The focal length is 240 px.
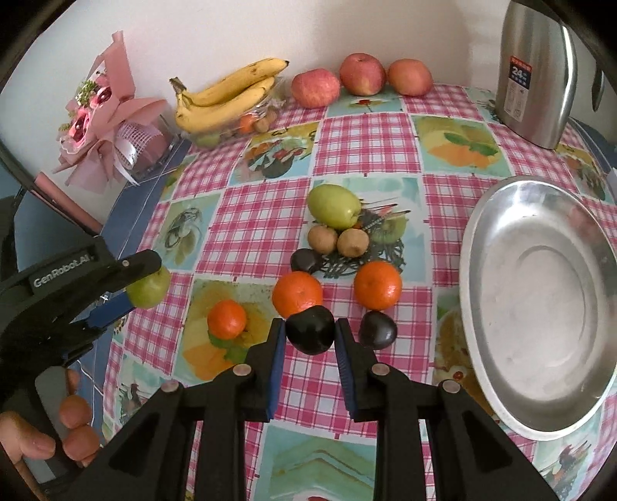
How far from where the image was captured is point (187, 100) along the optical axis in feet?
1.035

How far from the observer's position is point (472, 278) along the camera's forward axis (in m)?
0.144

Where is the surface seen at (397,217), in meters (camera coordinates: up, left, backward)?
(0.044, -0.083, -0.206)

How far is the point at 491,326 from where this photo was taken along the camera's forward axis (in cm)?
14.1

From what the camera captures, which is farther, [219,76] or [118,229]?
[118,229]

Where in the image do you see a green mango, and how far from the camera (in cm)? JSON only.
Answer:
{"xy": [334, 206], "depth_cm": 19.3}

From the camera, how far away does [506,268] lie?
15.3 centimetres

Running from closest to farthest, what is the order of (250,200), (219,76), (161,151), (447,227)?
(447,227), (250,200), (219,76), (161,151)

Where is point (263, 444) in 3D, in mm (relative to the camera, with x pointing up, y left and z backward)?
(-152, 37, -156)

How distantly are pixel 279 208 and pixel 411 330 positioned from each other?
0.181 metres

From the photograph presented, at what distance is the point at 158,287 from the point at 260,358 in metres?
0.119

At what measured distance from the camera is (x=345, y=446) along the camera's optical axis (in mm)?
141

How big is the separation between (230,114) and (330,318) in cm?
34.0

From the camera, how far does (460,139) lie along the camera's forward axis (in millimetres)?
216

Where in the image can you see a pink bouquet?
[104, 116]

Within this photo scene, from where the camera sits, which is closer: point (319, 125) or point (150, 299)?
point (150, 299)

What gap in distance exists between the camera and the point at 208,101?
1.019 ft

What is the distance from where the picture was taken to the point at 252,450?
155 millimetres

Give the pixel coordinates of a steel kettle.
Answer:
(536, 73)

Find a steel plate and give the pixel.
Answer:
(540, 312)

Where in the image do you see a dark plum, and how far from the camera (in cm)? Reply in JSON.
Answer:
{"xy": [311, 332], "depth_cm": 11.5}

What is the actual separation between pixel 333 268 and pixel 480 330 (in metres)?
0.136
